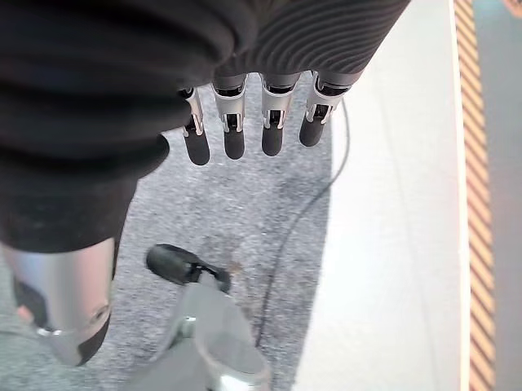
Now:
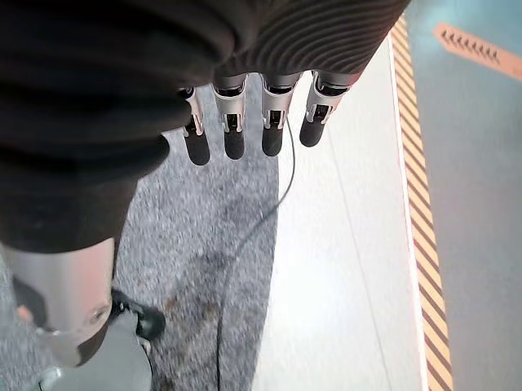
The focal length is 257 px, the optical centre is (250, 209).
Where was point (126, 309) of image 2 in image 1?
[203, 269]
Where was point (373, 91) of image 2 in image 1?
[433, 62]
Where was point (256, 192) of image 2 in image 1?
[311, 170]
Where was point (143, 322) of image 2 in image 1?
[218, 279]
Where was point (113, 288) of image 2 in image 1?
[190, 252]
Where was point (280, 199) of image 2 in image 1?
[333, 177]
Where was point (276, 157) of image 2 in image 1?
[330, 135]
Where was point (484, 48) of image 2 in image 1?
out of view
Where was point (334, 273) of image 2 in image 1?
[384, 248]
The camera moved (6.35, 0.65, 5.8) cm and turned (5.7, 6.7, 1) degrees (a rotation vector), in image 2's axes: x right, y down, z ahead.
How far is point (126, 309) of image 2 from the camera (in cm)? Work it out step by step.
Same point in image 1: (203, 269)
Lens distortion: small
Without the rotation = (203, 269) rotated by (-5.7, -6.7, -1) degrees = (171, 300)
Parallax in x = 171 - 126 = 45 px
Pixels from centre = 171 - 250 = -79 px
Depth = (focal length * move right - pixels from centre * move ahead) / parallax = (257 * 6.35 - (-79) * 5.8) / 45 = (1631.95 - (-458.2)) / 45 = 2090.15 / 45 = 46.4 cm
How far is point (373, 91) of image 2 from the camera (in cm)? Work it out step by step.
Same point in image 1: (433, 62)
Lens distortion: small
Without the rotation = (433, 62) rotated by (-5.7, -6.7, -1) degrees = (382, 100)
Parallax in x = 382 - 373 = 9 px, too small to triangulate
Depth ≈ 93.9 cm
